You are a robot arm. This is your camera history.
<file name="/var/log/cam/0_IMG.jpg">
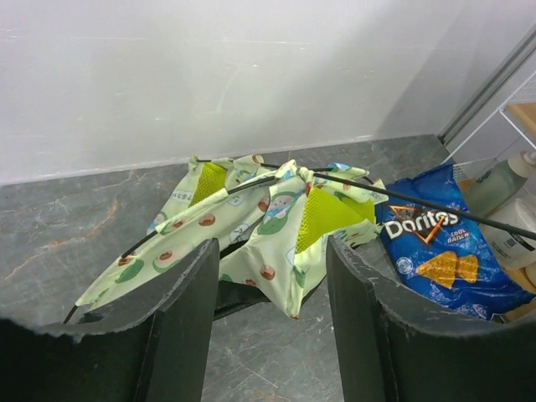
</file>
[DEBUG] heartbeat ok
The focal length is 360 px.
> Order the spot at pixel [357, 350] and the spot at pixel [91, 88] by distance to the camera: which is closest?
the spot at pixel [357, 350]
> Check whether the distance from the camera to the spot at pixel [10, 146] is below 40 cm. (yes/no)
no
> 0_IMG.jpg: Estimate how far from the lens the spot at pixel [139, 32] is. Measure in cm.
44.5 cm
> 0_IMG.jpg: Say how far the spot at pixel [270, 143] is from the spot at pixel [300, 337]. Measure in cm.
36.8 cm
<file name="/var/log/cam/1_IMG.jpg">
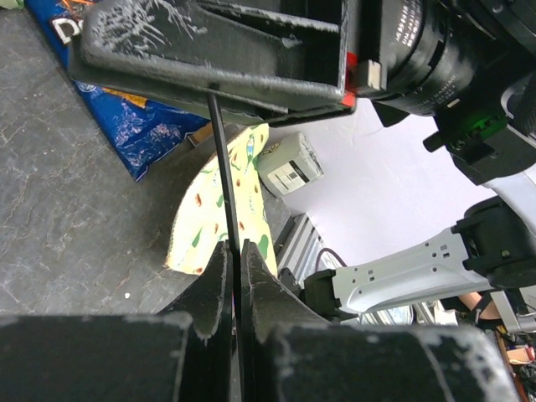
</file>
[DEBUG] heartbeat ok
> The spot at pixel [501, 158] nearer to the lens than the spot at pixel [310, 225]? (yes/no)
yes
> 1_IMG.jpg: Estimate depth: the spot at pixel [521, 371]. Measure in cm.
280.8 cm
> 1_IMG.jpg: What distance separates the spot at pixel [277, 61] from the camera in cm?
12.3 cm
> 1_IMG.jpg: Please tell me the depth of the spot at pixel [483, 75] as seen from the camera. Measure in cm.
21.2 cm
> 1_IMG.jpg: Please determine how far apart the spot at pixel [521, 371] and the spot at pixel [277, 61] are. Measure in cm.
353.5 cm
